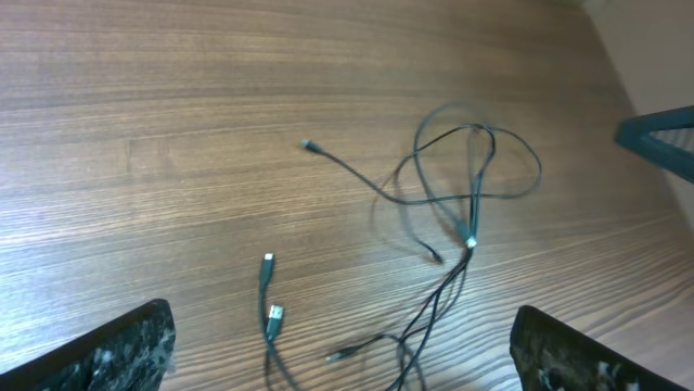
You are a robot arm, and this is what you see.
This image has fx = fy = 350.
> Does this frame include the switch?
nope
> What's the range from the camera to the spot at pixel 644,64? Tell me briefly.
That's 74.2 centimeters.
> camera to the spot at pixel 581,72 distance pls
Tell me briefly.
The spot at pixel 581,72 sits about 73.3 centimeters away.
